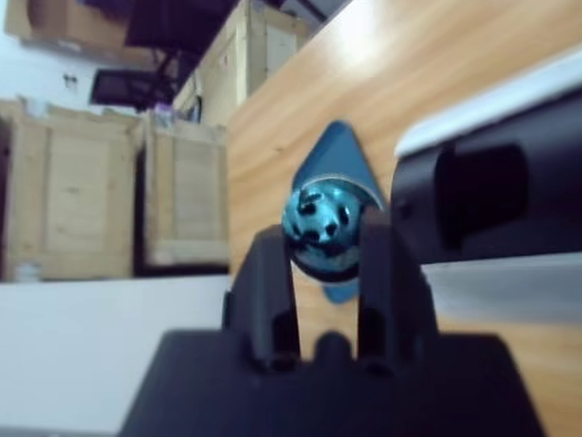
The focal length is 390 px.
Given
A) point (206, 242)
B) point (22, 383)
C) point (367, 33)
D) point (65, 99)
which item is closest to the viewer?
point (367, 33)

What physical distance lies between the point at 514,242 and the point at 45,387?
2.821ft

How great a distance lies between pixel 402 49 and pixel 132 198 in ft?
2.620

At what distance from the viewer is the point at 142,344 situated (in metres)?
0.829

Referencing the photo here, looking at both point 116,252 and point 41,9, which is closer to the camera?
point 116,252

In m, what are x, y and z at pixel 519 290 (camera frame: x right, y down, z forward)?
(0.079, 0.025, 0.129)

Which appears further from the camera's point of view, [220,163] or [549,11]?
[220,163]

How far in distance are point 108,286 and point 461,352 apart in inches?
34.34

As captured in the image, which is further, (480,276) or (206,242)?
(206,242)

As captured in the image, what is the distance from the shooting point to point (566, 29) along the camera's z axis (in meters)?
0.312

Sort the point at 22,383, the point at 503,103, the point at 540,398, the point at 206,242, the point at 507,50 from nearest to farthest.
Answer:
the point at 503,103 < the point at 540,398 < the point at 507,50 < the point at 22,383 < the point at 206,242

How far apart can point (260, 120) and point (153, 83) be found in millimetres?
1782

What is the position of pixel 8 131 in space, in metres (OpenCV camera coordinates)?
(-0.667, -0.204, 0.983)

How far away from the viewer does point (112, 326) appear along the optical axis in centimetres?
80.9

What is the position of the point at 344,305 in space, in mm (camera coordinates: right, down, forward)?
(75, 122, 537)

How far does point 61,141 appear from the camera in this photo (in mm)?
1004

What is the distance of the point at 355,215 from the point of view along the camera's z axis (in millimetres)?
103

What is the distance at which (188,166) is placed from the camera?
3.783ft

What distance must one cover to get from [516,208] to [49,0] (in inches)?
179.64

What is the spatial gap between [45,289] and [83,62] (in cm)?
358.1

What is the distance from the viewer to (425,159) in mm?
160

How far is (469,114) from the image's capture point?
0.482 ft

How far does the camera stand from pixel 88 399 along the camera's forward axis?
761mm
